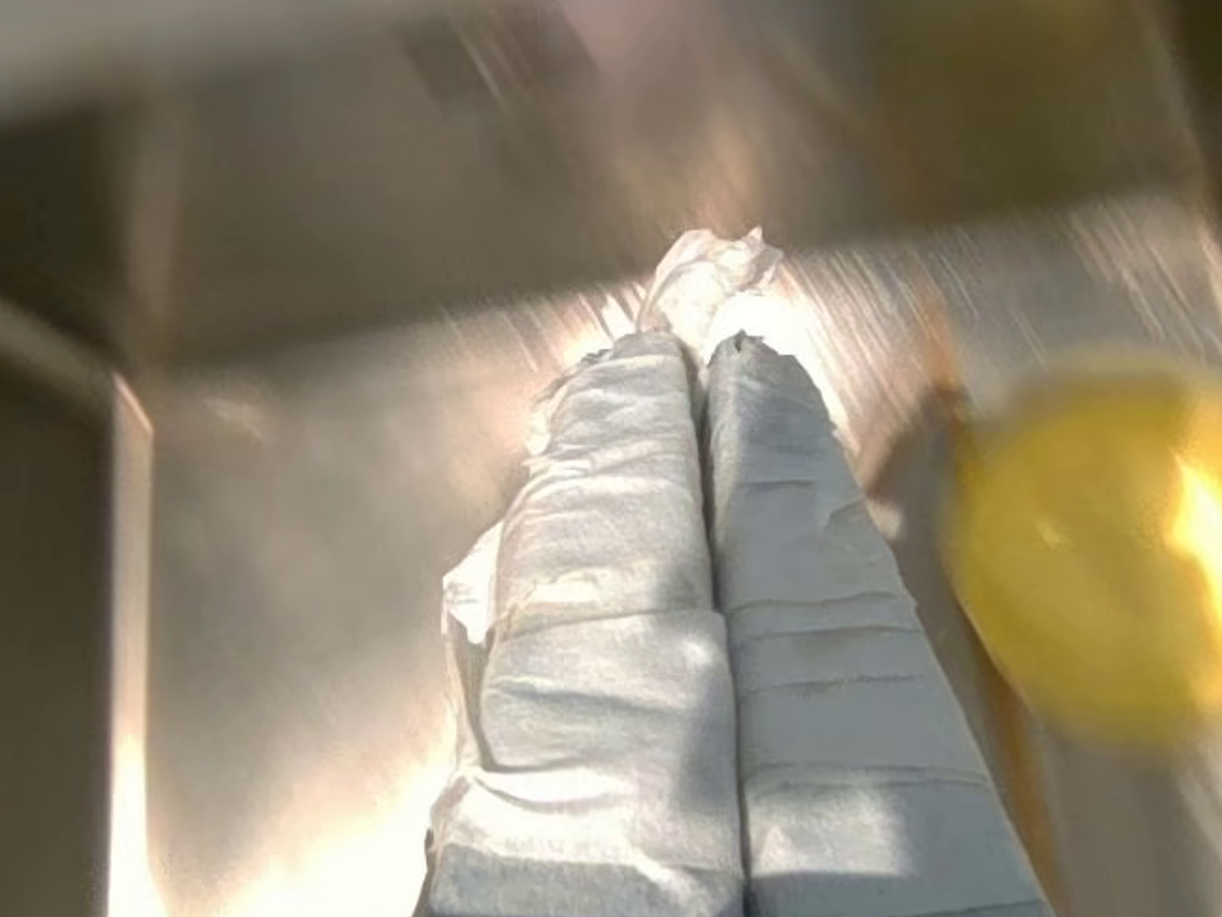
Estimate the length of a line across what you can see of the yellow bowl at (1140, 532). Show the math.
True size: about 12.2 cm
Edges: (1074, 373), (1217, 718)
Size in pixels = sqrt((1217 - 1074)^2 + (718 - 373)^2) = 373 px
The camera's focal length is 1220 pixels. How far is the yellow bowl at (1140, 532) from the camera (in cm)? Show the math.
Depth = focal length * true size / size in pixels = 1220 * 12.2 / 373 = 39.9 cm
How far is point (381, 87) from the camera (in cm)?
36.4
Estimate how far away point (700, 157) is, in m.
0.41
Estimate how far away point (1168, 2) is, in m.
0.35
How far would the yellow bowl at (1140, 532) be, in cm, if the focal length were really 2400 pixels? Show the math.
Depth = focal length * true size / size in pixels = 2400 * 12.2 / 373 = 78.5 cm
